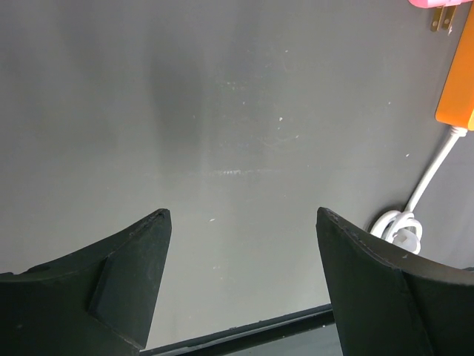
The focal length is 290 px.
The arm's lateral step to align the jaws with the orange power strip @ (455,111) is 7.2 inches right.
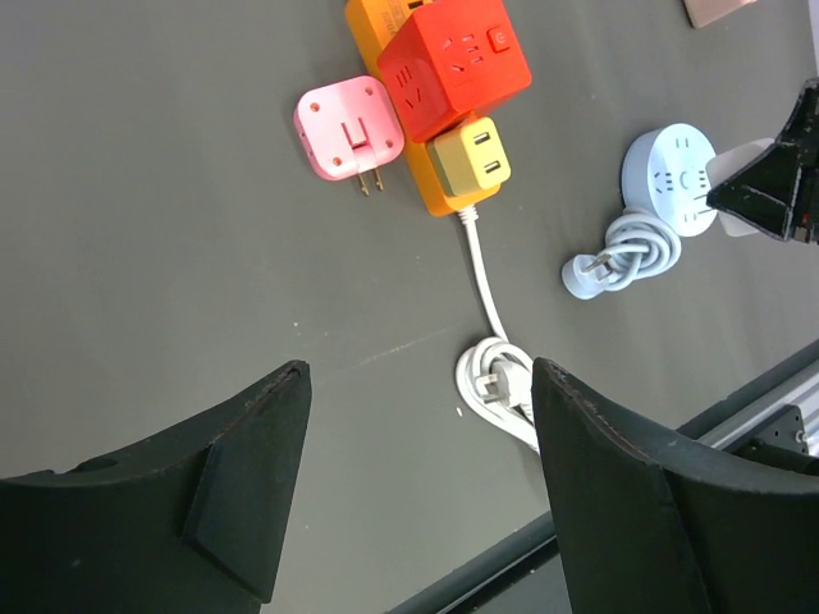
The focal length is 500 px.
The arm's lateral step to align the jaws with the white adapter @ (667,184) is 8.4 inches right.
